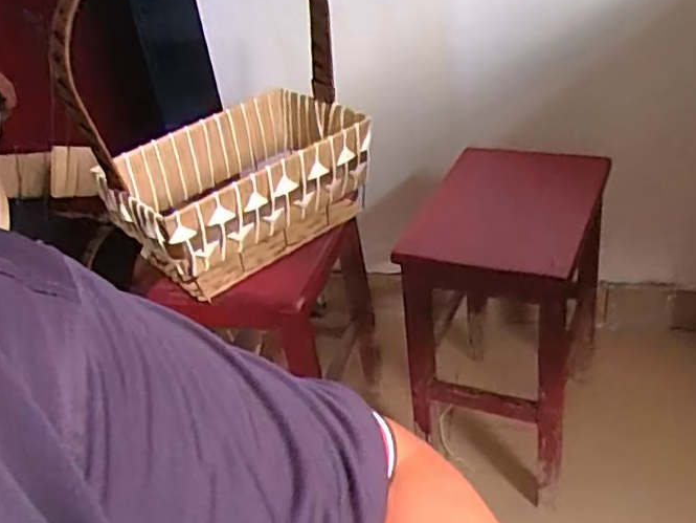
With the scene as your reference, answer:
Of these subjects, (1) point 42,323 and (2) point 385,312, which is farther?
(2) point 385,312

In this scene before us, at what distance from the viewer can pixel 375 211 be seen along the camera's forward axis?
142.1cm

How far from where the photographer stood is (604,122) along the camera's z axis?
1.310 metres

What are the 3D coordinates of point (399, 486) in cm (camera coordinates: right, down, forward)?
(2.4, 10.5, 32.3)

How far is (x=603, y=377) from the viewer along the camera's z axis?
1428 millimetres

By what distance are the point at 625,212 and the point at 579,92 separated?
0.278m

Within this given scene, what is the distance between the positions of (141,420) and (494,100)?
1.381 m

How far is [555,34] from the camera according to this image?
4.127 feet

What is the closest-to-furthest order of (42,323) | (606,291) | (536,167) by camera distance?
(42,323) → (536,167) → (606,291)

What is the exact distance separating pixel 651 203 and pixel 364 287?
620mm

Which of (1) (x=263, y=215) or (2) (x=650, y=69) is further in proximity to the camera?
(2) (x=650, y=69)

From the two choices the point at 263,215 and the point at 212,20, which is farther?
the point at 212,20

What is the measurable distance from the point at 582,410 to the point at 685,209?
0.435 m

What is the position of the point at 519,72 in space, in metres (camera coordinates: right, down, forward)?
(0.346, -0.380, 1.407)

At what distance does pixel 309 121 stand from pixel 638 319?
0.825 m

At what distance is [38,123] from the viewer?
158.2 cm

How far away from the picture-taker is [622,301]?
1.461 metres

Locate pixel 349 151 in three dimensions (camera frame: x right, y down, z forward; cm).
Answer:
(0.1, -15.5, 97.9)

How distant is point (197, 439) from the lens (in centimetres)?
24.3

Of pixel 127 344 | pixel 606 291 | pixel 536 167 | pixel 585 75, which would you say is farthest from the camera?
pixel 606 291

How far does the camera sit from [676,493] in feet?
3.845

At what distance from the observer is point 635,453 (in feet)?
4.140

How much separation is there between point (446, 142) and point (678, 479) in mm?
849
